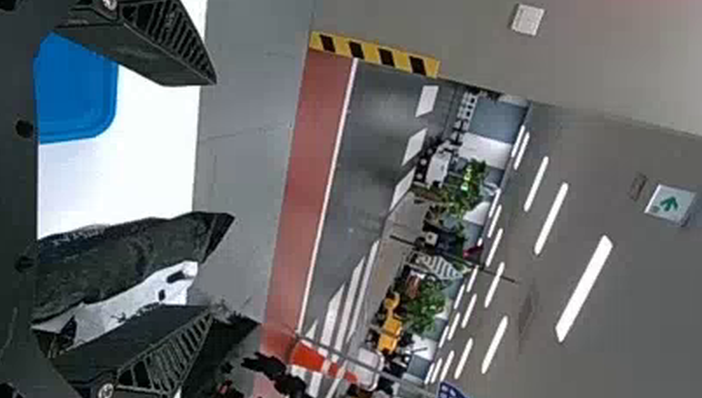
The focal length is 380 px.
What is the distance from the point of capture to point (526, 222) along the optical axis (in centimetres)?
788.5

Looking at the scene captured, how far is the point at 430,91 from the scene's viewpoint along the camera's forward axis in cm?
734.5

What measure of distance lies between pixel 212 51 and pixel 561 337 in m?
4.463

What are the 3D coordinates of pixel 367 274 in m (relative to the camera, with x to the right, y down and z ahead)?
(0.314, 1.425, 7.101)

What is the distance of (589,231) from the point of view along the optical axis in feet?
14.510

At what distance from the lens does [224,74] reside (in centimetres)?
168.7

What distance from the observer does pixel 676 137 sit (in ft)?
10.336

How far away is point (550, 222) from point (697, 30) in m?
4.930

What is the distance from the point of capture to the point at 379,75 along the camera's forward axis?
4035mm

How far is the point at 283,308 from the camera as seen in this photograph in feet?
11.966

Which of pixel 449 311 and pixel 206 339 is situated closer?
pixel 206 339

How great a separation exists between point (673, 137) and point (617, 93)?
2.084 meters

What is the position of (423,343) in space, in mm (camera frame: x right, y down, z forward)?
(2274, 4519, 11821)

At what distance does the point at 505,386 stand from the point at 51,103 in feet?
21.825

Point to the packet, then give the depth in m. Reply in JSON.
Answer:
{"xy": [116, 264], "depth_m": 0.184}

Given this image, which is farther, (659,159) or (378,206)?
(378,206)

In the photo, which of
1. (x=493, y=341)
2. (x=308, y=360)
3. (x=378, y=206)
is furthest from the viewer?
(x=493, y=341)

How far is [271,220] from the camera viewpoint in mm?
2604
